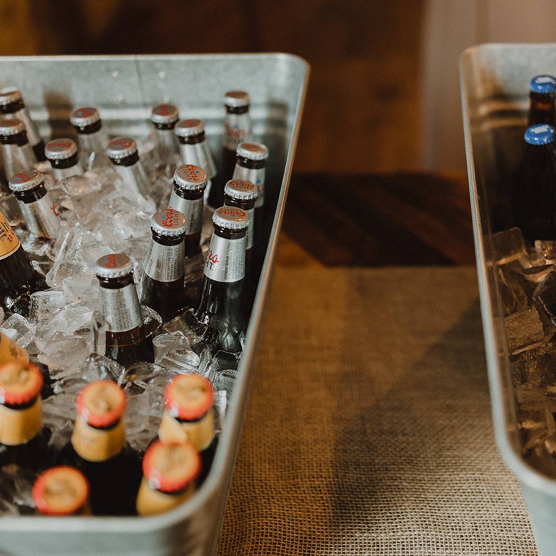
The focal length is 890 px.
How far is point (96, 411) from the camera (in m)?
0.468
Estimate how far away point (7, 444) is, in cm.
51.1
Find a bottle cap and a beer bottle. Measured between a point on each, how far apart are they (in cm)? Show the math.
Bottle cap: pixel (171, 466), depth ~ 44.4 cm
Beer bottle: pixel (103, 448), depth ~ 48.9 cm
Difference across the image ~ 4.8 cm
Depth difference = 48.9 - 44.4 = 4.5 cm
Total distance = sqrt(difference across the image**2 + depth difference**2) = sqrt(4.8**2 + 4.5**2) = 6.6 cm
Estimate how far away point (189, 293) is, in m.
0.675
